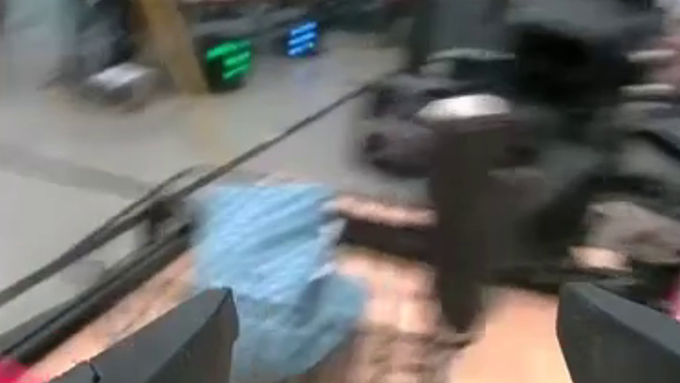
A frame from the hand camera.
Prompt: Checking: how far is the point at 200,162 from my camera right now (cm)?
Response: 329.0

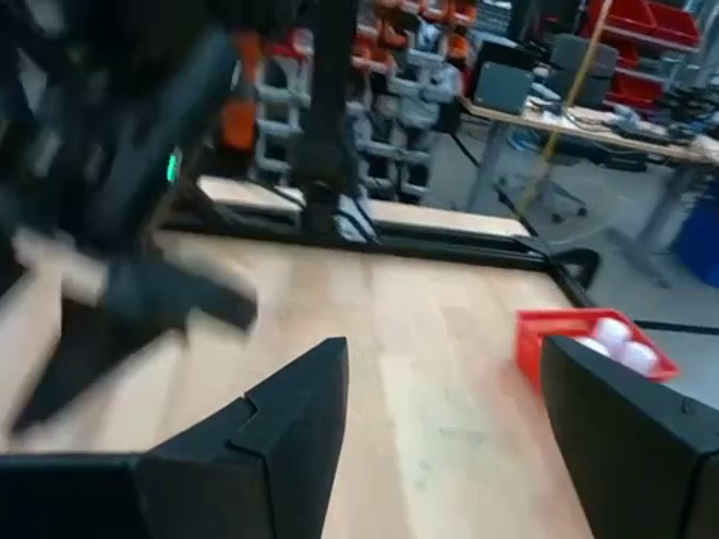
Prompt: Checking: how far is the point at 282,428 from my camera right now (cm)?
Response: 6.5

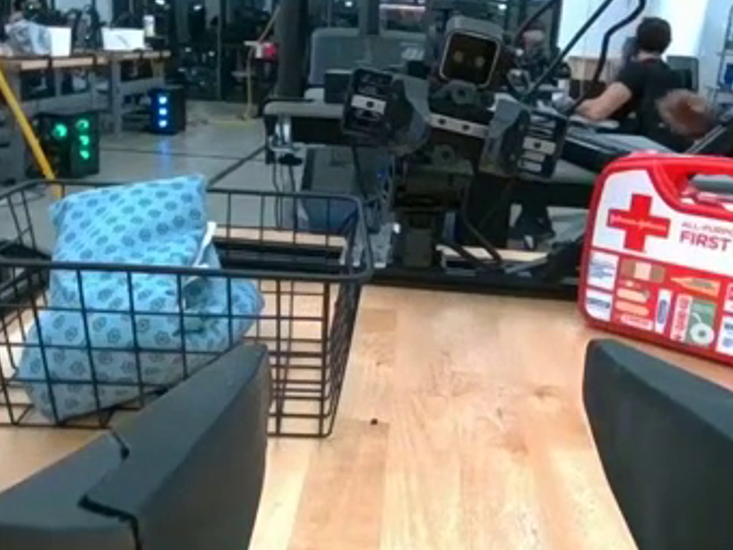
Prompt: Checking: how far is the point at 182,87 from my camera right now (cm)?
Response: 550.8

